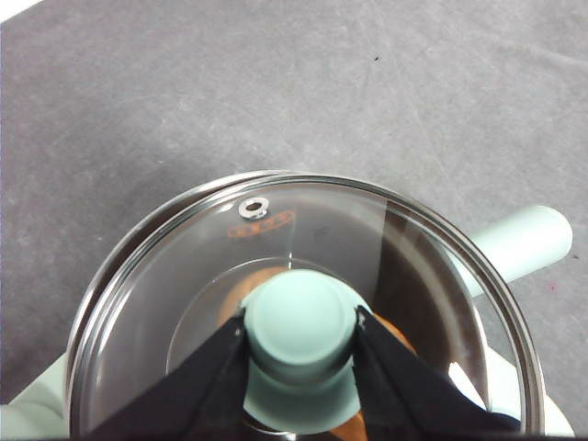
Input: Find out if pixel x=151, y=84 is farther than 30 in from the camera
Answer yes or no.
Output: No.
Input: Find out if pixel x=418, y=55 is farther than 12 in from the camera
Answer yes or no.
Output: Yes.
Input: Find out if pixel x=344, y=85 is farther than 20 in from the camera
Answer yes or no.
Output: No.
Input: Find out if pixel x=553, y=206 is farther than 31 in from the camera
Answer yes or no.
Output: No.
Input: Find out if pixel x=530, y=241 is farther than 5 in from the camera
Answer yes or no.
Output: Yes.
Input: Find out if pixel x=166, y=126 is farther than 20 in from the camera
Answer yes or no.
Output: No.
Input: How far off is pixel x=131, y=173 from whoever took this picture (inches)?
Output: 13.5
